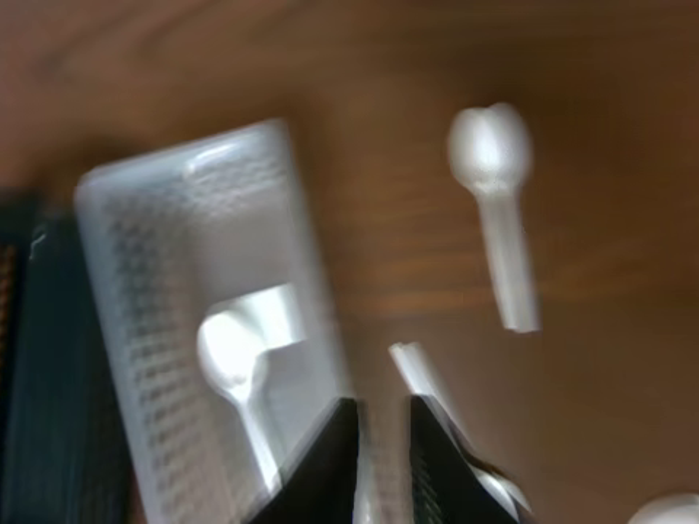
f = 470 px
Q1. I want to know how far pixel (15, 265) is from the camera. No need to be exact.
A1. 37 centimeters

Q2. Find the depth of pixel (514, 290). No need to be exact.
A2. 35 centimeters

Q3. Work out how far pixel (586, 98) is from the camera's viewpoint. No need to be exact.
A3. 35 centimeters

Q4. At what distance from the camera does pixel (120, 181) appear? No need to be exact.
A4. 31 centimeters

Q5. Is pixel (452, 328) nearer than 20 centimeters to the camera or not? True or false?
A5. false

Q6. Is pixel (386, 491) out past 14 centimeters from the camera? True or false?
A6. true

